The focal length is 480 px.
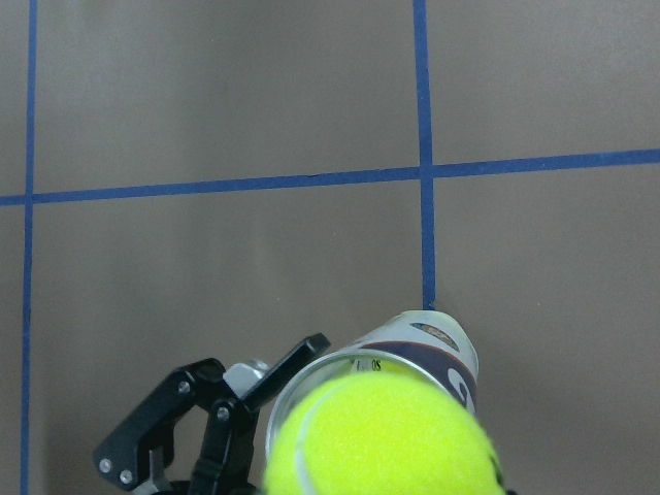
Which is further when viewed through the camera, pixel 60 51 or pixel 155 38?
pixel 60 51

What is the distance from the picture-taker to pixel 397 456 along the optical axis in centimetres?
10.1

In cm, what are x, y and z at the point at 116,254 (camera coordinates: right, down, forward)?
(-20.5, 0.8, 45.6)

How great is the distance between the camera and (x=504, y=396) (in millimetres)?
353

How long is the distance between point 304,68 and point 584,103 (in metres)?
0.221

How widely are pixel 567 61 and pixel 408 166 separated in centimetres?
13.7

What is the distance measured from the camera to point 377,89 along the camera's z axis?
0.389m

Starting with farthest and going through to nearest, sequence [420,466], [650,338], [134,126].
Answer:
[134,126], [650,338], [420,466]

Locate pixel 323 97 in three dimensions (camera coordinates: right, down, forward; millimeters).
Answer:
(-6, -125, 402)

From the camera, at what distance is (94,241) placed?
463 mm

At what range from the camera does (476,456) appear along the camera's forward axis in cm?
10.2

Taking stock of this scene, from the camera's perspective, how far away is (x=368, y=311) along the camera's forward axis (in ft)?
1.261

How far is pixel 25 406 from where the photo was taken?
1.572 ft

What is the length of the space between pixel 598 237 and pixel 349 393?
294 millimetres

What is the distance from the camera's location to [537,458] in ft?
1.131

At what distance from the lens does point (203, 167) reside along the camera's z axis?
0.432m

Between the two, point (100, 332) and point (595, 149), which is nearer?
point (595, 149)

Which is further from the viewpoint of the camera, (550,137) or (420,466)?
(550,137)

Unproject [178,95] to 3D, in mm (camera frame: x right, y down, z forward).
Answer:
(-141, -140, 442)

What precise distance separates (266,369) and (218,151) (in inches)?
11.31

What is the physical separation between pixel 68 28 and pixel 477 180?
0.433 metres

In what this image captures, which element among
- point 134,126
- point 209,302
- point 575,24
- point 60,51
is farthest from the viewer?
point 60,51

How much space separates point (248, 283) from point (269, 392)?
0.238 metres
